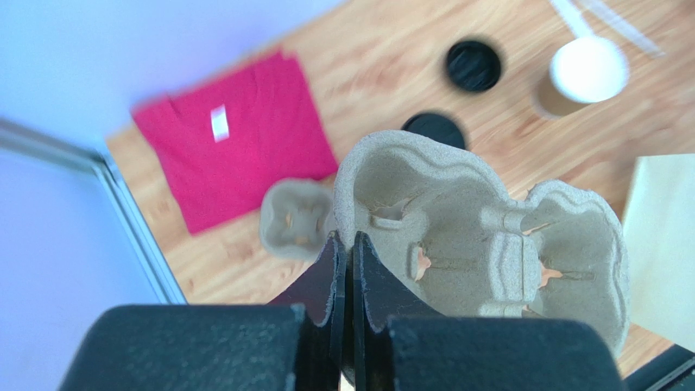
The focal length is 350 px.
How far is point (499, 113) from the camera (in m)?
0.556
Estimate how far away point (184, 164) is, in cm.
54.0
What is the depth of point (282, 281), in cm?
52.3
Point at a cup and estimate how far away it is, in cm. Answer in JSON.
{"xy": [585, 79], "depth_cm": 46.2}
